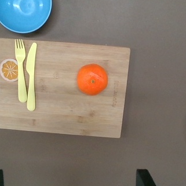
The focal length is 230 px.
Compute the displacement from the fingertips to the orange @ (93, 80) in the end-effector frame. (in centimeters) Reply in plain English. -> Looks like 3 cm to the right, 5 cm up and 35 cm forward.
